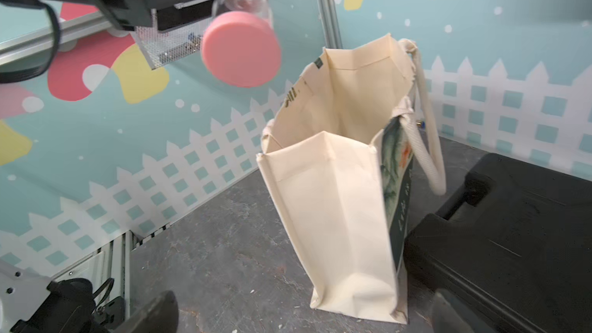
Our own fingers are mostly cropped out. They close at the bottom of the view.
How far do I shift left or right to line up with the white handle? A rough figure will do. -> right: 13 centimeters
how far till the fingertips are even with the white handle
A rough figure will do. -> 18 centimeters
